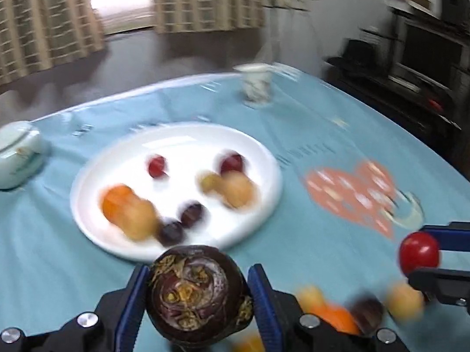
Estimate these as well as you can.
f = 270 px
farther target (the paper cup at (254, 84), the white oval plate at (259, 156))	paper cup
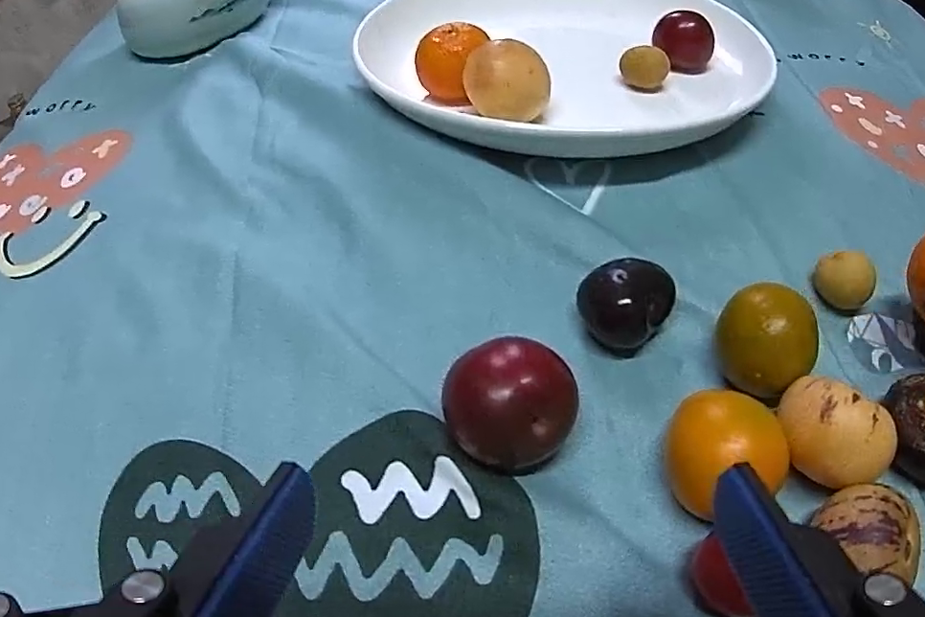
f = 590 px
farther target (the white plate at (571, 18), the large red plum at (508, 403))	white plate
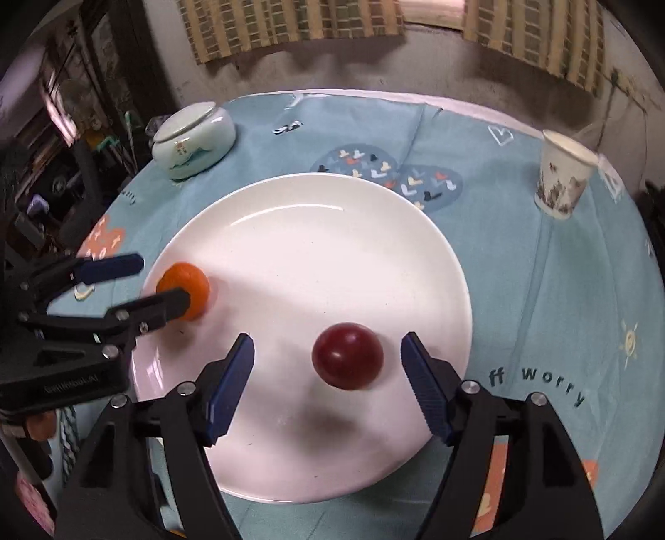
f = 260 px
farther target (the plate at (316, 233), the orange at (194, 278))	plate
